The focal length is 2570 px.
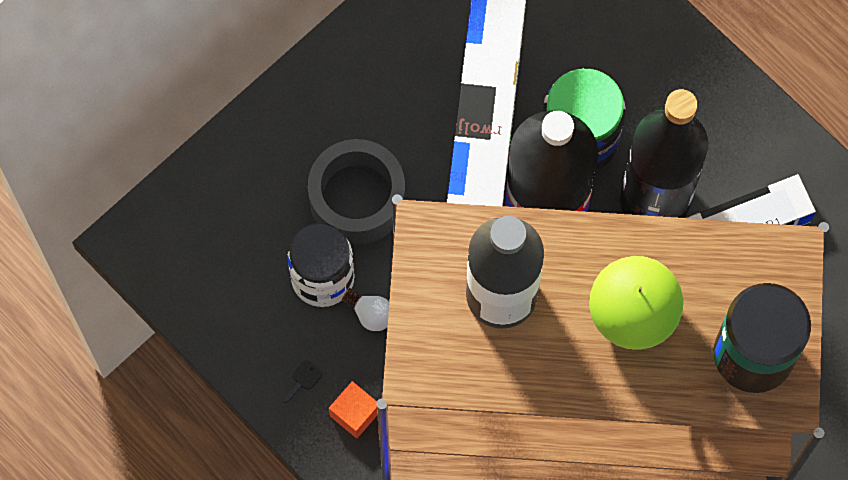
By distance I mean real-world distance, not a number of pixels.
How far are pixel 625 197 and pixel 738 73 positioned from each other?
21.1 centimetres

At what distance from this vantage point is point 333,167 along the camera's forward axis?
2.771 meters

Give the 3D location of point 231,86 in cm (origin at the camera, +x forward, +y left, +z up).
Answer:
(305.4, 22.9, 18.2)

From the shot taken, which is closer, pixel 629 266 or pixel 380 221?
pixel 629 266

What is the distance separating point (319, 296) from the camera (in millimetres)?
2705

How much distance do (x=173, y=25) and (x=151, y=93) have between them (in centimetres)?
12.9

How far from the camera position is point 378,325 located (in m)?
2.714

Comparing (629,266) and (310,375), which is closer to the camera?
(629,266)

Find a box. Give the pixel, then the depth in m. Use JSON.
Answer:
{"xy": [487, 102], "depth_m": 2.605}

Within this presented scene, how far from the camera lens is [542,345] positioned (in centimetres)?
233.8

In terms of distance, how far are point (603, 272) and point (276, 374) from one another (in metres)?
0.544

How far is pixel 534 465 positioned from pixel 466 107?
38.7cm

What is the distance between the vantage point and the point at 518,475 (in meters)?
2.689

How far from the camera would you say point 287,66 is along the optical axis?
9.284 ft

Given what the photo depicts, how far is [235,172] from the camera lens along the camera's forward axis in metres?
2.794

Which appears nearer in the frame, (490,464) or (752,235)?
(752,235)

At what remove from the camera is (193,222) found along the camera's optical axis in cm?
277.7

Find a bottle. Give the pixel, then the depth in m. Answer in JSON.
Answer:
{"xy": [504, 272], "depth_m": 2.202}

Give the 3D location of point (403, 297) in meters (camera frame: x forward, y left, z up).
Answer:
(2.351, 0.019, -0.053)
